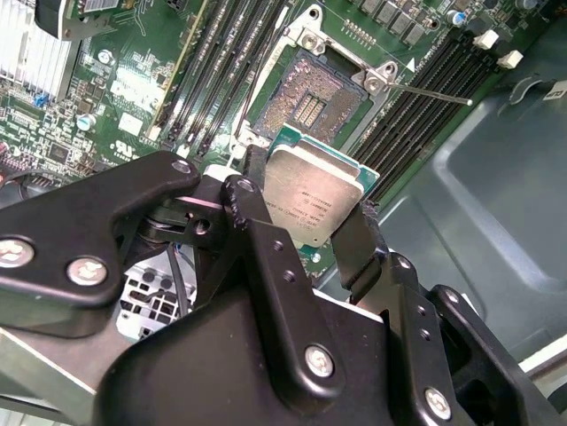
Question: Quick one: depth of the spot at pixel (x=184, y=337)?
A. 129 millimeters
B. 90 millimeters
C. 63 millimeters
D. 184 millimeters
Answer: C

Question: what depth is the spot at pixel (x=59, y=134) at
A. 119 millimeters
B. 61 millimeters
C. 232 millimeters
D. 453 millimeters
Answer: C

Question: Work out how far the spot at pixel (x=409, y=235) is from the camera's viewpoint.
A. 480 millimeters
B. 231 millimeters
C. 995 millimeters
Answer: B

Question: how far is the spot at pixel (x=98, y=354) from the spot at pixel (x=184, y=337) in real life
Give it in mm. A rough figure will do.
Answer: 15 millimeters

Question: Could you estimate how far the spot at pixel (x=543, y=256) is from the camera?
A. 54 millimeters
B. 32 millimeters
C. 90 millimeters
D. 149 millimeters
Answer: D

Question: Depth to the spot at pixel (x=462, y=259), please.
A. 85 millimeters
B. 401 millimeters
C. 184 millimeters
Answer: C

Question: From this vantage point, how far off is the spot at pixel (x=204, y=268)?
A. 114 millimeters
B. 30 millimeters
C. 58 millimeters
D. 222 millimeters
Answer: A

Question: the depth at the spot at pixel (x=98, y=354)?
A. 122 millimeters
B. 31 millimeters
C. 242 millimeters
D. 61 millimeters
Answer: D

